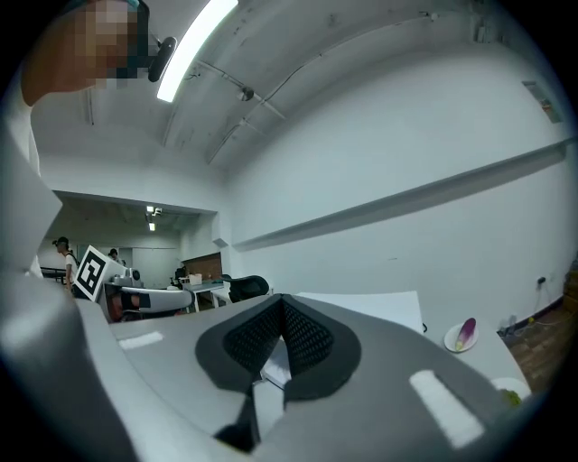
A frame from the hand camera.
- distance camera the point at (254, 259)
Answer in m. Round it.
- 2.14 m
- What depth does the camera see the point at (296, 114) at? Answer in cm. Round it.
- 152 cm
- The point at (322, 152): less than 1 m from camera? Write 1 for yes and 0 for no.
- 0
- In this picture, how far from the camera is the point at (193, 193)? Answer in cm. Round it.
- 209 cm
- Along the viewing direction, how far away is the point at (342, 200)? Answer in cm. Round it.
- 115 cm
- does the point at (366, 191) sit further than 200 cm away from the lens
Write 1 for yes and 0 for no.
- 0
